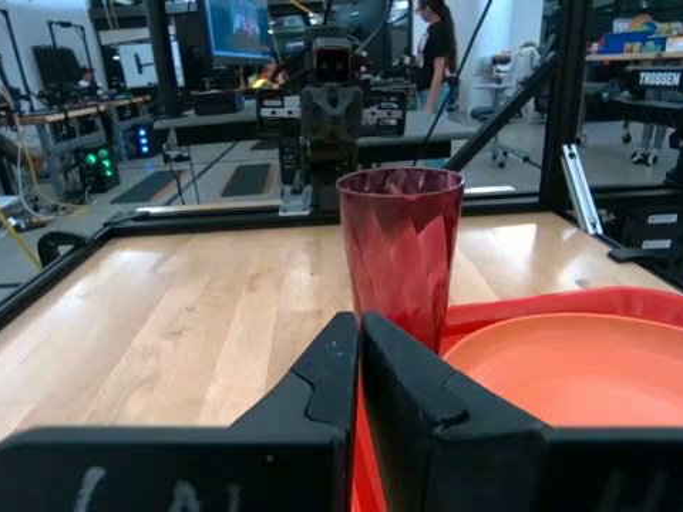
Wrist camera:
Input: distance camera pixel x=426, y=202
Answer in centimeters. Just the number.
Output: 29.2
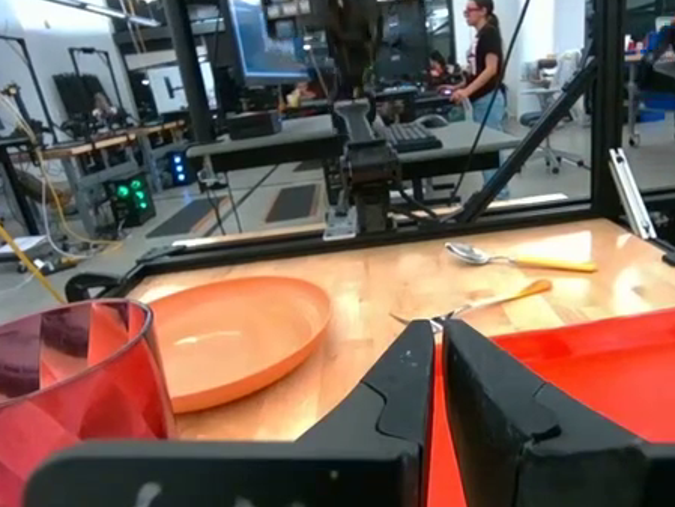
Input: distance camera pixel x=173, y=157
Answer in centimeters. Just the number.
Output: 627.0
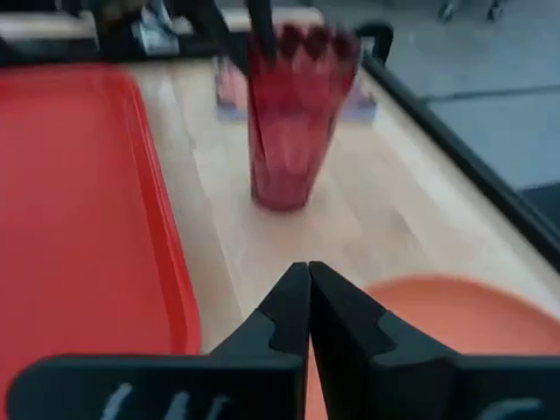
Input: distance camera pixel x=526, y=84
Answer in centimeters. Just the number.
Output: 242.2
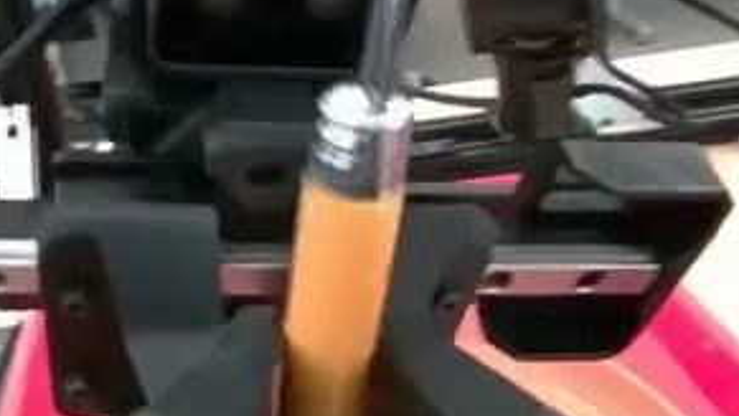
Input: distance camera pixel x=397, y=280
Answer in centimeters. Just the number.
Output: 13.1
